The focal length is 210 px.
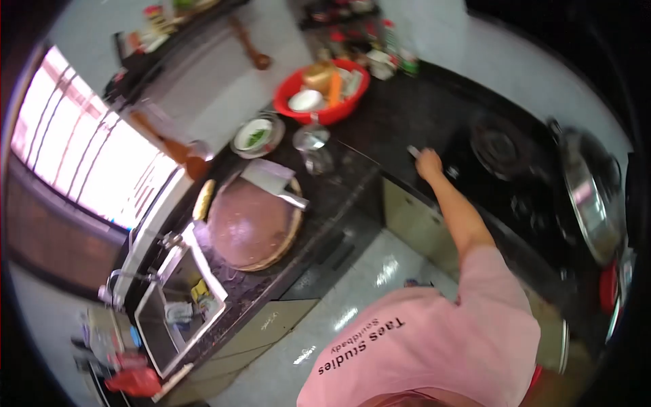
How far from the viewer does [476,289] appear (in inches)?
7.04

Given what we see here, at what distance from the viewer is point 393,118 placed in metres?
0.730

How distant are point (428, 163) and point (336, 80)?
0.466 metres

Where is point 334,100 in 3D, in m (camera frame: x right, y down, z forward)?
(0.044, -0.367, 0.712)

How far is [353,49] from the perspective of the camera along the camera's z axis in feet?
2.512

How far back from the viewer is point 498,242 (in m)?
0.403

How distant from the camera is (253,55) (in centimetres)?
63.2

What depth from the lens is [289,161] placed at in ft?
2.492

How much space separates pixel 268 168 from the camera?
0.717 m

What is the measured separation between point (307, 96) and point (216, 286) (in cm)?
74.7

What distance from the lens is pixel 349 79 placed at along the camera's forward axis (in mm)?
737

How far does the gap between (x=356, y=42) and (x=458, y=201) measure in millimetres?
801

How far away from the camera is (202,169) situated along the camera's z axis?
715 millimetres

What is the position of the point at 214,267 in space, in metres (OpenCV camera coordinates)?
(-0.395, 0.248, 0.665)

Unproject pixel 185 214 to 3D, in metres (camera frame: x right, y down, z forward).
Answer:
(-0.602, 0.066, 0.778)

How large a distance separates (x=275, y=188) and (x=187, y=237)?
49.9cm

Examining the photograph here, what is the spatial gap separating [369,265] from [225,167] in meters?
0.998

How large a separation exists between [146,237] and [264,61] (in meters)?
0.916
